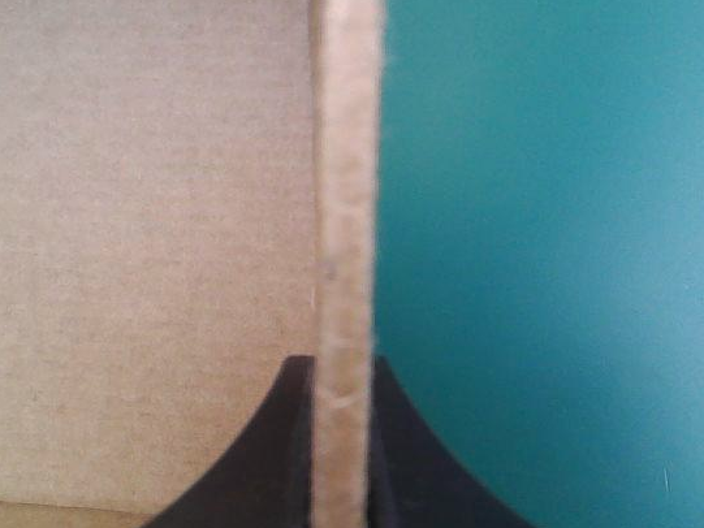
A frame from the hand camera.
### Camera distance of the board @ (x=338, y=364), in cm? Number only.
7.7

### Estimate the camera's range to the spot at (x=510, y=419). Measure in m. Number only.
0.375

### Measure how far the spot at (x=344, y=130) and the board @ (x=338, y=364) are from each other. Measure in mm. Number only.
27

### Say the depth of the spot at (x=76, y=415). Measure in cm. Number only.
16.8

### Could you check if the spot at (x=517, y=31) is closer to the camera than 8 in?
No

